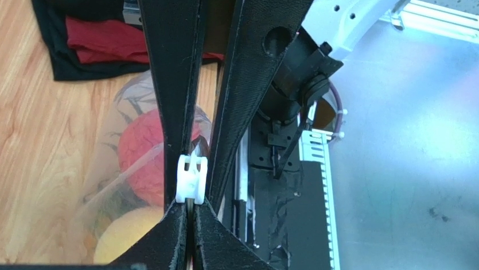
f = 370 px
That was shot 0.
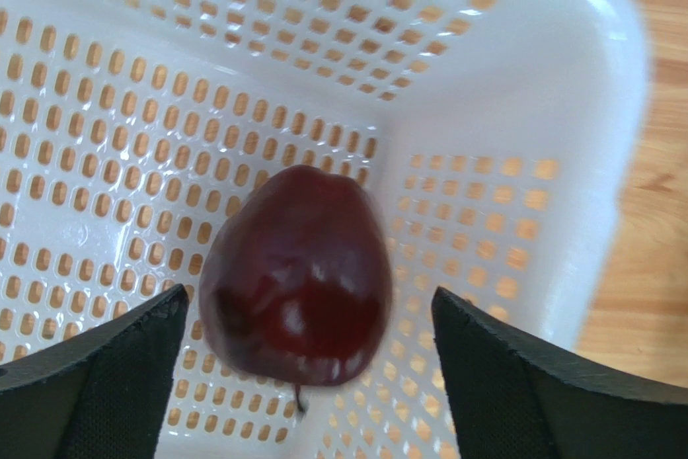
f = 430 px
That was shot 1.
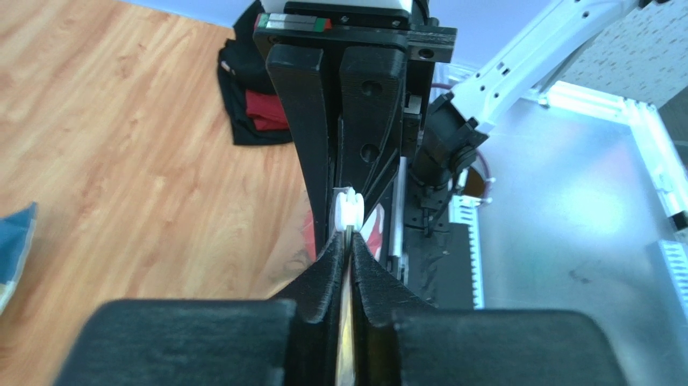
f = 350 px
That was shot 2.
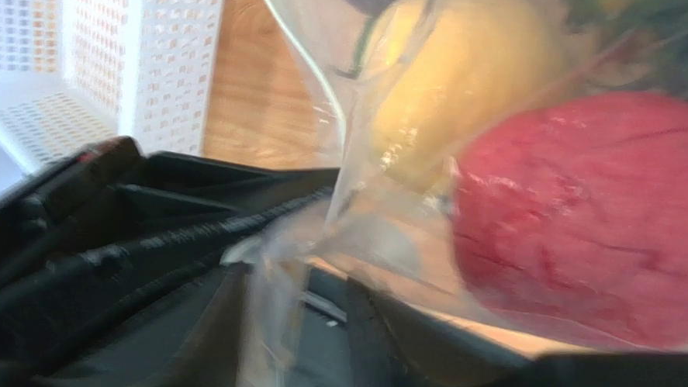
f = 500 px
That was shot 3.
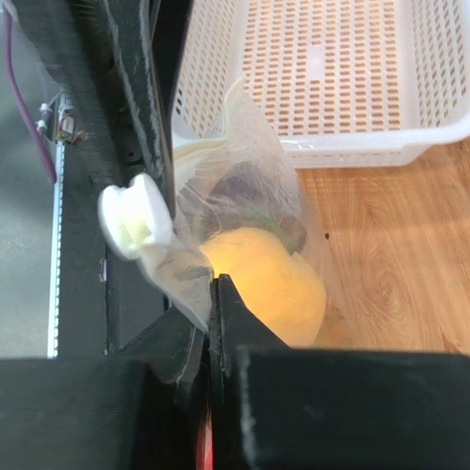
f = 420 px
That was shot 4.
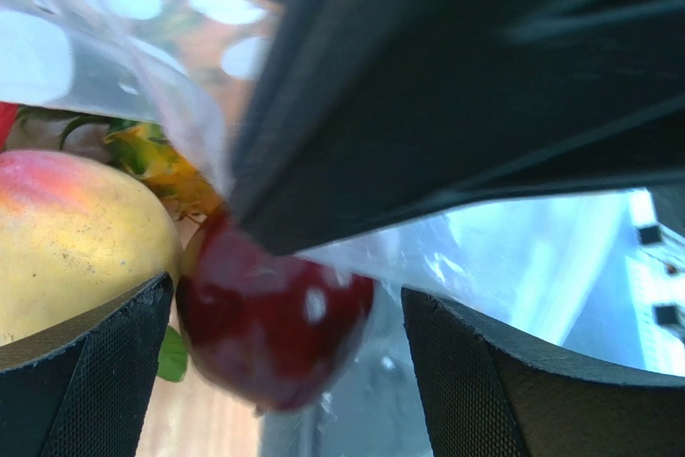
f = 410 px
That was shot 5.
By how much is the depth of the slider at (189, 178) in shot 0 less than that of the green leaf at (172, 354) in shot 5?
3 centimetres
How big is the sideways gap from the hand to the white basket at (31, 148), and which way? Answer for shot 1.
left: 12 centimetres
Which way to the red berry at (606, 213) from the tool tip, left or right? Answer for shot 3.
right
